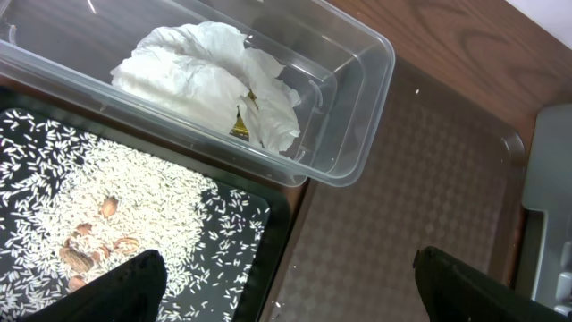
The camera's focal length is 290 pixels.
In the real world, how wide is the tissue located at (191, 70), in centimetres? roughly 13.6 centimetres
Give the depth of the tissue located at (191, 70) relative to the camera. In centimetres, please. roughly 22.1 centimetres
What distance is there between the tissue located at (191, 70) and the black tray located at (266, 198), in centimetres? roughly 14.2 centimetres
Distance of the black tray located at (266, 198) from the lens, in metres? roughly 0.299 metres
